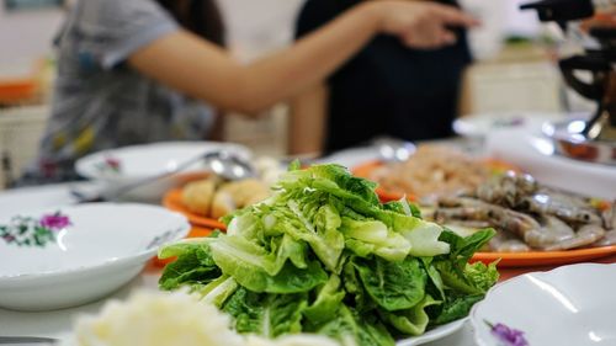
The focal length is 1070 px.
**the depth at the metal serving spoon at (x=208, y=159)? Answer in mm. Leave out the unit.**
1147

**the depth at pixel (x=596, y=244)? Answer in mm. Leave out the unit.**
887

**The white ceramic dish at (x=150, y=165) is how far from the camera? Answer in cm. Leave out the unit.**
125.5

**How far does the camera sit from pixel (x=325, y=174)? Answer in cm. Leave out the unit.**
79.5

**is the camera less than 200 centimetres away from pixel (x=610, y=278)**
yes

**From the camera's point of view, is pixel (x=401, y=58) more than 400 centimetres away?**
no

